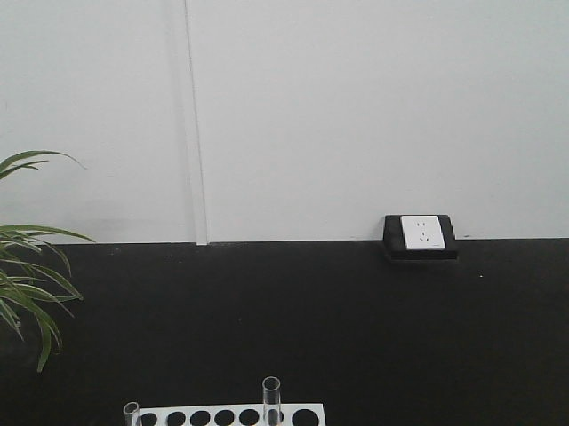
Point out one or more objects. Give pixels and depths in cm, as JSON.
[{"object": "green potted plant", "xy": [39, 288], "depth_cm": 65.8}]
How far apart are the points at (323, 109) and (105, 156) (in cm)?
49.0
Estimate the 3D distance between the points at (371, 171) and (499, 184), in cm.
30.0
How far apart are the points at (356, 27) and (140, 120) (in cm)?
48.4
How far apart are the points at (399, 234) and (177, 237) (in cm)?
52.0
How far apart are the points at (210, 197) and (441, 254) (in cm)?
53.6
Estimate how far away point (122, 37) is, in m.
0.863
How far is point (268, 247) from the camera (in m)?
1.028
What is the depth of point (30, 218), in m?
1.020
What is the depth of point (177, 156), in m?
0.963
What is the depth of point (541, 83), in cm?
90.4
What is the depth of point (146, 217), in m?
1.025
